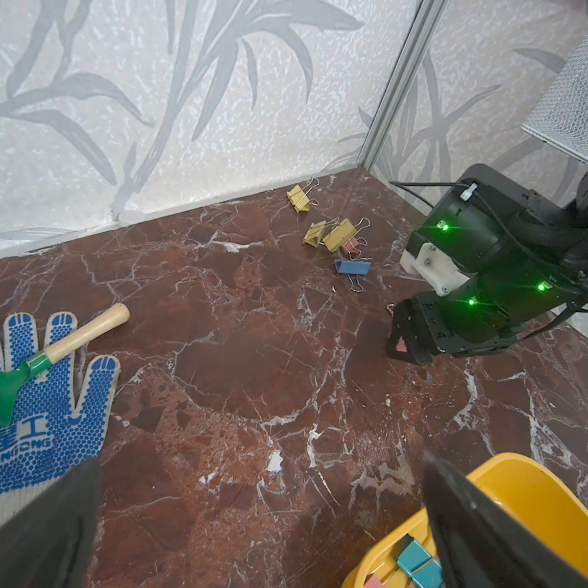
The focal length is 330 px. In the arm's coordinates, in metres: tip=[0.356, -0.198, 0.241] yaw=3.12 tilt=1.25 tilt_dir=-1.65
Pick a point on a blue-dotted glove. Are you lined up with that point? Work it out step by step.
Blue-dotted glove: pixel (1, 466)
Going straight down, the gripper lands at: (203, 579)
Gap right in the image ≈ -0.173 m
Gap up in the image ≈ 0.063 m
Image right, in the arm's axes = (cos(yaw), sin(yaw)) = (cos(3.12), sin(3.12)) = (-1.000, 0.022)
Image up, in the arm's axes = (-sin(yaw), cos(yaw)) = (-0.022, -1.000)
Move = gap right · image right + gap up · image up = -0.173 · (-1.000, 0.022) + 0.063 · (-0.022, -1.000) = (0.172, -0.067) m
New position = tip + move = (0.356, -0.198) + (0.172, -0.067) = (0.528, -0.265) m
Distance to move = √(0.172² + (-0.067)²) = 0.185 m
Lined up (within 0.02 m)? 0.185 ≥ 0.02, so no
